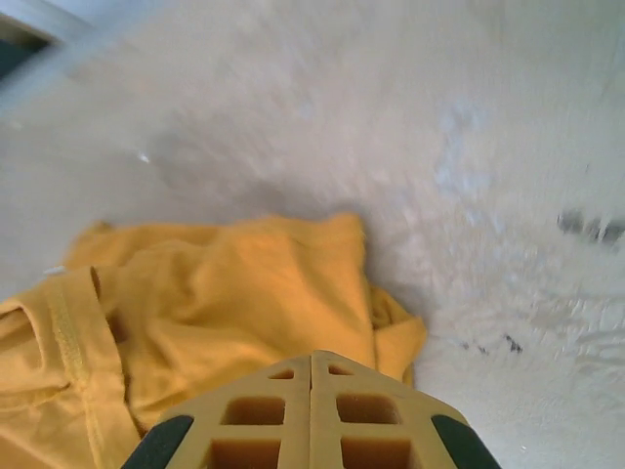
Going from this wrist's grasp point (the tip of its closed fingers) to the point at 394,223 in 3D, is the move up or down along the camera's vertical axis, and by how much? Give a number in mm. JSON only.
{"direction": "up", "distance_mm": 40}

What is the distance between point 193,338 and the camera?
0.692 ft

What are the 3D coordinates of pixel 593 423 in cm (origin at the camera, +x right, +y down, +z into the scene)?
(14.1, 9.6, 19.1)

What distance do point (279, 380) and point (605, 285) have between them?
191 mm

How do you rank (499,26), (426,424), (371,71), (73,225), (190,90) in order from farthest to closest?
(73,225)
(190,90)
(371,71)
(499,26)
(426,424)

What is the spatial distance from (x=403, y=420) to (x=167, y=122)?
36.5cm

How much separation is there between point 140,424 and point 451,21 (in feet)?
0.961

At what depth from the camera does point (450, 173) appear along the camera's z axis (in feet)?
0.757

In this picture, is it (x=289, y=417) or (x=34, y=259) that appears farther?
(x=34, y=259)

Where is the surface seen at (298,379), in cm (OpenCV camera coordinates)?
(-0.2, 3.0, 7.7)

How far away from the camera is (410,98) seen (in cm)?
24.6

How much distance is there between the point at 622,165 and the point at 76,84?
529mm

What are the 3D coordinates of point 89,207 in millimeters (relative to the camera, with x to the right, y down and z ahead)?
(-247, -27, 428)

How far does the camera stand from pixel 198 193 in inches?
13.37

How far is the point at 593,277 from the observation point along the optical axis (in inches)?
7.60

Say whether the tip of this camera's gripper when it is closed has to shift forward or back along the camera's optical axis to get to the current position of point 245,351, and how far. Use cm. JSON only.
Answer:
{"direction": "forward", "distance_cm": 11.8}

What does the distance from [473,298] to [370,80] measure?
0.156 m

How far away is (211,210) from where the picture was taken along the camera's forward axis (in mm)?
331

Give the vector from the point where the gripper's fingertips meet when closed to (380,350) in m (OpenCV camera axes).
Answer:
(0.039, 0.033, 0.122)

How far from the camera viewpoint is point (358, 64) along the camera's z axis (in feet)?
0.870

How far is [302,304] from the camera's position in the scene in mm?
227

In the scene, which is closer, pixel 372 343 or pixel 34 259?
pixel 372 343

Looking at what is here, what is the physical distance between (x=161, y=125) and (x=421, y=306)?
0.291m

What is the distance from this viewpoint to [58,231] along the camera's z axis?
46.0 centimetres

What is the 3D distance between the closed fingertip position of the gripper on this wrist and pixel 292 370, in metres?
0.014

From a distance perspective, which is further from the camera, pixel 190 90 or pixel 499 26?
pixel 190 90

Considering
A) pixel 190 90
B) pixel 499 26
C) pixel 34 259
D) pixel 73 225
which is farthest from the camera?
pixel 34 259
